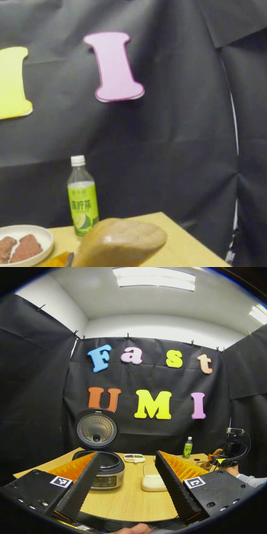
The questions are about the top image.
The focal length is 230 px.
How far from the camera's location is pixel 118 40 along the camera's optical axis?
2.638ft

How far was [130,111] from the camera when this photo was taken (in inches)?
31.40

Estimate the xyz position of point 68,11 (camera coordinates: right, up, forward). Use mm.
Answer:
(-223, 576, 771)

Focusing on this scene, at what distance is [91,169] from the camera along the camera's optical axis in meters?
0.731

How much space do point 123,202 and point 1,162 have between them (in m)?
0.445

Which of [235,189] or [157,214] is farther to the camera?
[235,189]

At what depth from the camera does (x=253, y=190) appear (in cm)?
76.4

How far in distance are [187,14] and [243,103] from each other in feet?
1.683

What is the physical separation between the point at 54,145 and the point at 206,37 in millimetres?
812

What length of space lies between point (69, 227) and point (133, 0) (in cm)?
103.4

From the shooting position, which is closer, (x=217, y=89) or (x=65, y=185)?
(x=65, y=185)

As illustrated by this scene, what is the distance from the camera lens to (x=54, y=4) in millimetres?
759

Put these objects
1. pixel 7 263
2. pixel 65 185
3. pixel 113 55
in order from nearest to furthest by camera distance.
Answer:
pixel 7 263 < pixel 65 185 < pixel 113 55

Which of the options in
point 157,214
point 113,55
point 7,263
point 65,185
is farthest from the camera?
point 113,55

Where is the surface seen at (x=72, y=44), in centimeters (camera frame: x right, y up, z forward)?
(-20.3, 38.1, 75.9)

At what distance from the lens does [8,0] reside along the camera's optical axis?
69.0 cm

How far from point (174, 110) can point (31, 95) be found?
51.7 cm

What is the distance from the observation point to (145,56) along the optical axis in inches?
32.51

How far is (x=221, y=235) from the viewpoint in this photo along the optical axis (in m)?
0.845

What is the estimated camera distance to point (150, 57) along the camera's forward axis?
2.759 ft

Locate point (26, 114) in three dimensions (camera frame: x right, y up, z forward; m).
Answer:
(-0.344, 0.079, 0.679)

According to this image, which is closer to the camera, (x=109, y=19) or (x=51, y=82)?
(x=51, y=82)

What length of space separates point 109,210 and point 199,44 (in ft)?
2.740
